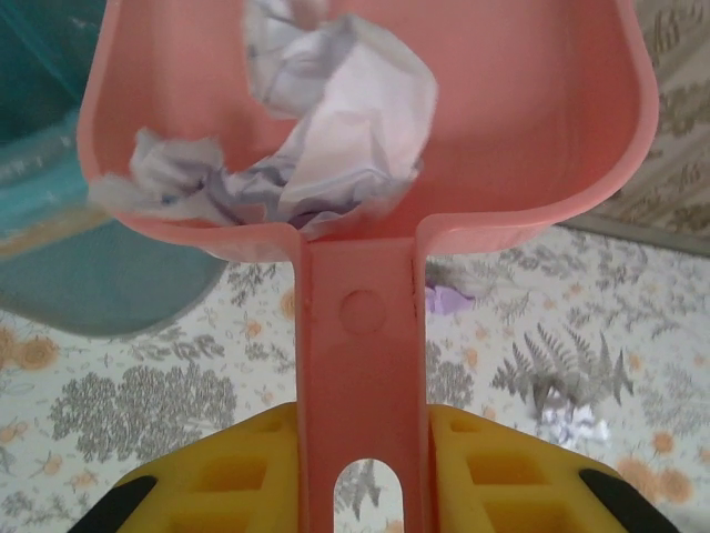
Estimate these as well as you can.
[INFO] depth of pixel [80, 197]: 7 in
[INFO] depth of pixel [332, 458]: 3 in
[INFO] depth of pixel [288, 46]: 5 in
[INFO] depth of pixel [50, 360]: 15 in
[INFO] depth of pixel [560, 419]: 16 in
